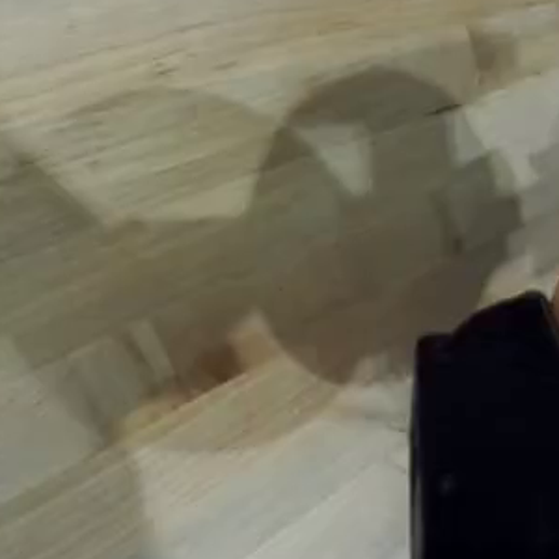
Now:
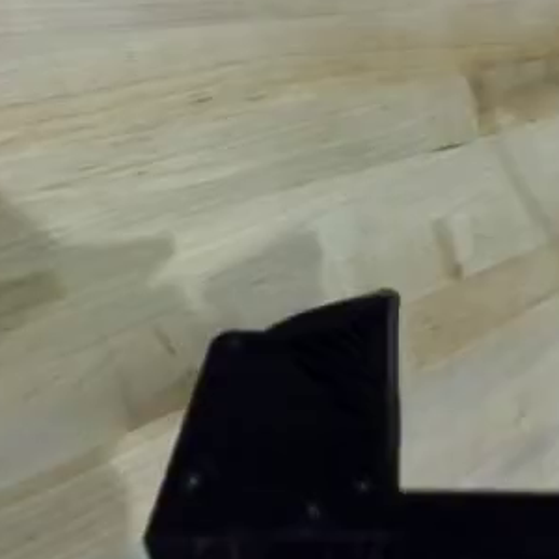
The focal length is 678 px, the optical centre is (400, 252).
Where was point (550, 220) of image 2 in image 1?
[558, 182]
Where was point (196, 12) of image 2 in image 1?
out of view
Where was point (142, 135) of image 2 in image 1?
[93, 118]
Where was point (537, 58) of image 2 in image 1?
[544, 2]
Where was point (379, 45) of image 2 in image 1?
out of view
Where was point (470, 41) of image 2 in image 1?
out of view
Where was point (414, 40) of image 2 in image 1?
out of view
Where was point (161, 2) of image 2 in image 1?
out of view
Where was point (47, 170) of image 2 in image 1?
out of view
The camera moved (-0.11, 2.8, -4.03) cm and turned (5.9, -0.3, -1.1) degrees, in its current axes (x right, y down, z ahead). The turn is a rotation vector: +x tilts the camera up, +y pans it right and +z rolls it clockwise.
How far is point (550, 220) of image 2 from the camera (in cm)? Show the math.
Match in image 1: (558, 182)
Lens distortion: small
Corrected for the turn = (558, 182) rotated by (-5.9, 0.3, 1.1) degrees = (562, 255)
Shift in y = 255 - 220 = 35 px
Pixels from centre = 255 - 252 = 3 px
Depth = (focal length * move down - pixels from centre * move ahead) / shift = (678 * 2.8 - 3 * (-4.03)) / 35 = (1898.4 - (-12.09)) / 35 = 1910.49 / 35 = 54.6 cm
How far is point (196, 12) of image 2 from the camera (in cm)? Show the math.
Match in image 1: out of view, so can't triangulate
Depth by eye ≈ 34.5 cm
